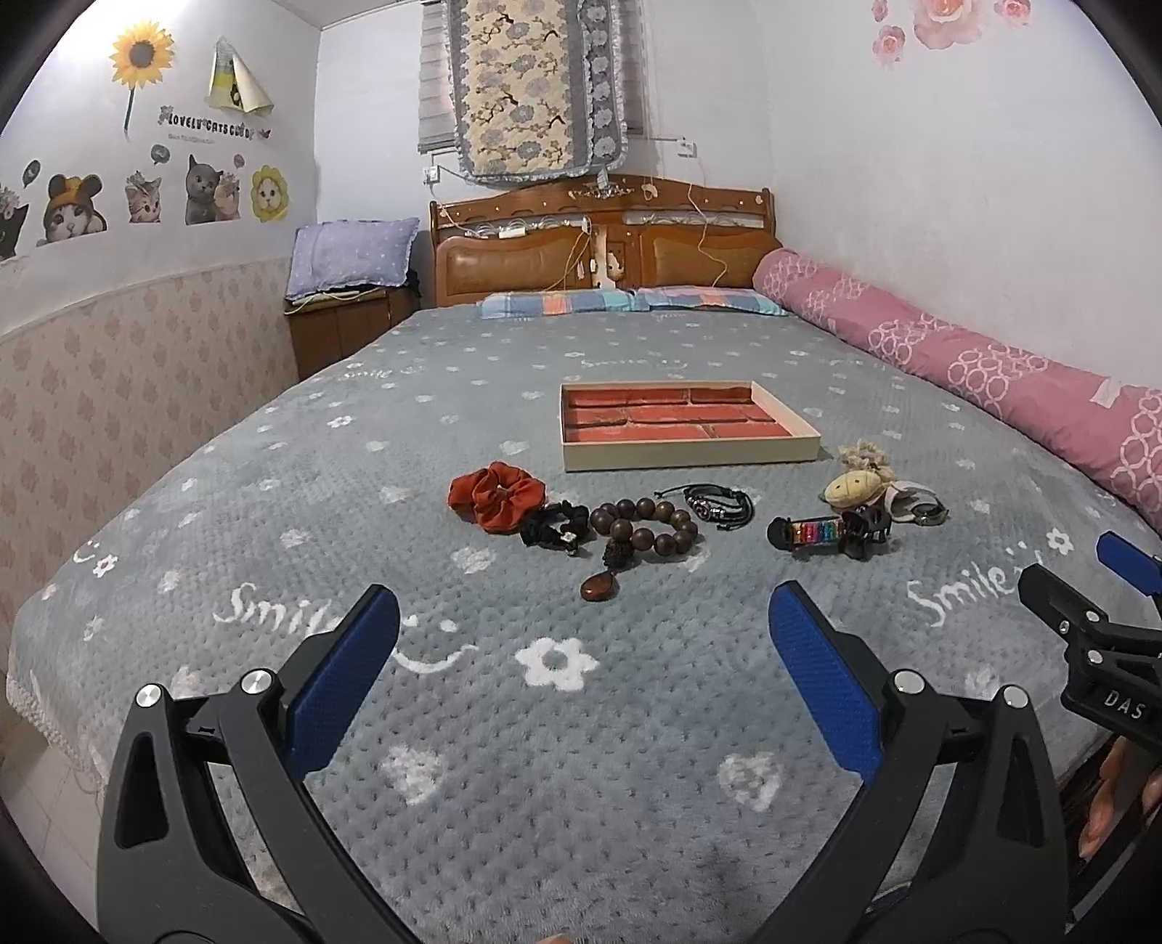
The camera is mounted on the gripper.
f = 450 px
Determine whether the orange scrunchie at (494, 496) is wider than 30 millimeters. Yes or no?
yes
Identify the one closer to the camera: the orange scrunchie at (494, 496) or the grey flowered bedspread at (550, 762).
The grey flowered bedspread is in front.
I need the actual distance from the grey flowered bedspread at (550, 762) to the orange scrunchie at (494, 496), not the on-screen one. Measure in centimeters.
26.1 centimeters or so.
